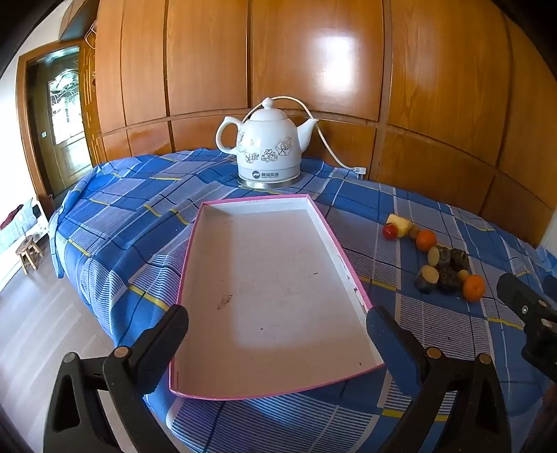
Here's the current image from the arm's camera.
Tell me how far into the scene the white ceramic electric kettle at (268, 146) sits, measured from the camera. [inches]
15.8 inches.
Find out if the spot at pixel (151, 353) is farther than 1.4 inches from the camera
Yes.
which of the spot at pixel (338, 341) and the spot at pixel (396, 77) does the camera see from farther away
The spot at pixel (396, 77).
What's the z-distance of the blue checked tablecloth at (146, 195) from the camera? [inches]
18.0 inches.
